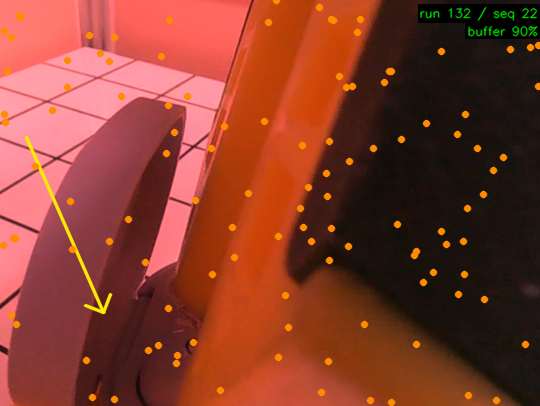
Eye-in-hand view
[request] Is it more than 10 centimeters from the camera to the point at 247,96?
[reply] No.
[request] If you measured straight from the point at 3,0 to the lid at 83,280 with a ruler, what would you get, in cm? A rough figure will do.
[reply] The distance is about 70 centimeters.
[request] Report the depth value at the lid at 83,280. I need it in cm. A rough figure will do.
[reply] Roughly 5 centimeters.
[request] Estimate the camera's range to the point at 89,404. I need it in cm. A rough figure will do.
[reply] 7 centimeters from the camera.
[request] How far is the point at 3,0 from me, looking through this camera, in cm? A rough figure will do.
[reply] I'd estimate 61 centimeters.
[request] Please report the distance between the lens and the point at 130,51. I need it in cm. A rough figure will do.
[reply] 80 centimeters or so.
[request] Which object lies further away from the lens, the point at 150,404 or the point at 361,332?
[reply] Probably the point at 150,404.
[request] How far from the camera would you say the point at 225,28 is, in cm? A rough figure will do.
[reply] It's 73 centimeters away.
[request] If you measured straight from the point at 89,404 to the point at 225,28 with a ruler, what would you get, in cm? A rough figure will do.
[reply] 72 centimeters
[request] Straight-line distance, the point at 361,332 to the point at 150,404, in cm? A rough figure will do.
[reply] roughly 5 centimeters
